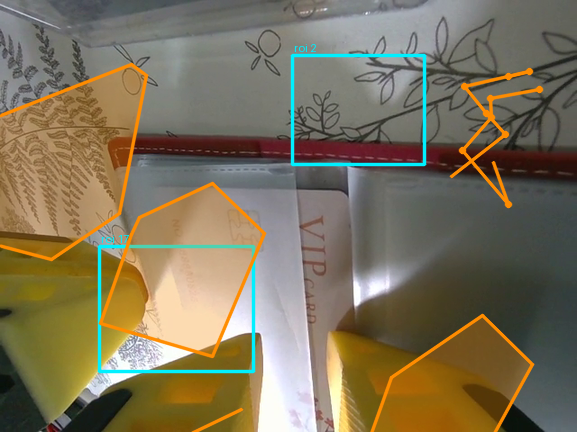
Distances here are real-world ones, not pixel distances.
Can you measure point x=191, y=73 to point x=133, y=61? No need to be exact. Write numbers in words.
One inch
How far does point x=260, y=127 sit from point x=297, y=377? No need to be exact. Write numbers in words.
Three inches
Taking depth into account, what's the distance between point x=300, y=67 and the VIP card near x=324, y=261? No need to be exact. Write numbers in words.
Two inches
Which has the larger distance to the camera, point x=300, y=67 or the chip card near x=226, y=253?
The chip card near x=226, y=253
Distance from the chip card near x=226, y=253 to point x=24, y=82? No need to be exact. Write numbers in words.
Four inches
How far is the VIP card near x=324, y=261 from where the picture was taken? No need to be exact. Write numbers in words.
Four inches
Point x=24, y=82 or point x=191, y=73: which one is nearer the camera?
Point x=191, y=73
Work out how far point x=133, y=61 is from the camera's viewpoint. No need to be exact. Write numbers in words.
Four inches
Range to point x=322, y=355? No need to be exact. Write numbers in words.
Four inches
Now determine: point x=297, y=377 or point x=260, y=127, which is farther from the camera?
Point x=297, y=377
